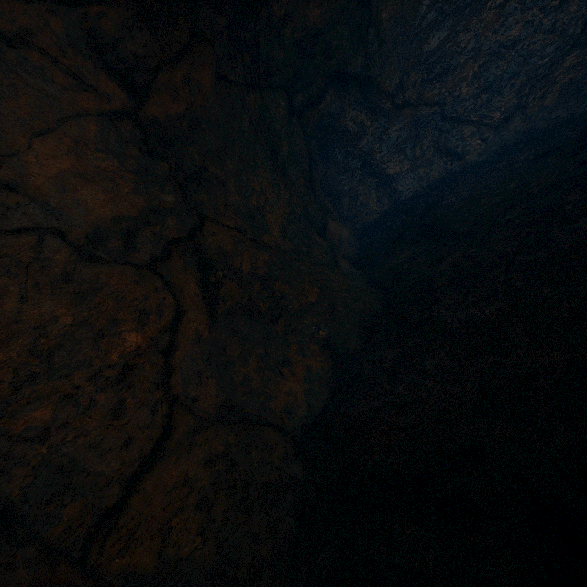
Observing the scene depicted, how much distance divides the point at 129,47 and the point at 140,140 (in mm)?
932

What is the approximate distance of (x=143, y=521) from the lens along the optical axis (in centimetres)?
187

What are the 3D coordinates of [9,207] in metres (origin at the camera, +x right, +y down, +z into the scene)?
(-2.16, -0.65, 2.23)

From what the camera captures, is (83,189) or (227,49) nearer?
(83,189)

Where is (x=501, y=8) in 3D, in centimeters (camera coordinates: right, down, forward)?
(399, -547, 563)

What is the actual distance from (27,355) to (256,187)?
4.20 metres

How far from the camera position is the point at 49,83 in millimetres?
2668

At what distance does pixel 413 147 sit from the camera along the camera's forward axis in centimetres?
731

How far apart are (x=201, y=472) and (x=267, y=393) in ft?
3.39

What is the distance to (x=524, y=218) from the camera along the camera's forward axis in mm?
3676

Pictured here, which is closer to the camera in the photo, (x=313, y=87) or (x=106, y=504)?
(x=106, y=504)

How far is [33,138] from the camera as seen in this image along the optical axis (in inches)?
101

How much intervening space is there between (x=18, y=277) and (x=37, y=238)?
13.8 inches

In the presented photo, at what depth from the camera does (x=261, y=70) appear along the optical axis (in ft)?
16.8

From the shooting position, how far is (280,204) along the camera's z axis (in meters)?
5.75

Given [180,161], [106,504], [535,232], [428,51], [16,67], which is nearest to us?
[106,504]

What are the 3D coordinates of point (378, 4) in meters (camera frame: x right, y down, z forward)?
(1.62, -5.53, 5.61)

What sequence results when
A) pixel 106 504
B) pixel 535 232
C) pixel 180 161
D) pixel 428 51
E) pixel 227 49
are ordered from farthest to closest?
pixel 428 51 → pixel 227 49 → pixel 180 161 → pixel 535 232 → pixel 106 504

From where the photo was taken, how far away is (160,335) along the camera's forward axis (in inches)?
102

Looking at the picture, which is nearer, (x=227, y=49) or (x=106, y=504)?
(x=106, y=504)

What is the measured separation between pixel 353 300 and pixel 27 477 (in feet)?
11.5

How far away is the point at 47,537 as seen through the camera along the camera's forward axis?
1727 mm

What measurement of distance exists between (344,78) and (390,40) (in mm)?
1085
